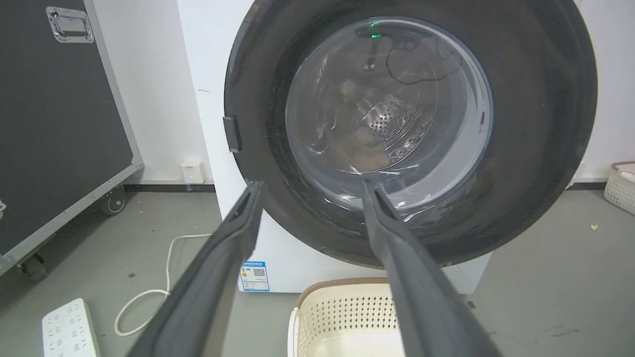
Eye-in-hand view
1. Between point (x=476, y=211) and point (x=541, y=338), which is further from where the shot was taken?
point (x=541, y=338)
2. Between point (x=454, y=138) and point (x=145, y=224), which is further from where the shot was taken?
point (x=145, y=224)
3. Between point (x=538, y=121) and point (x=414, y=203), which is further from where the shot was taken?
point (x=414, y=203)
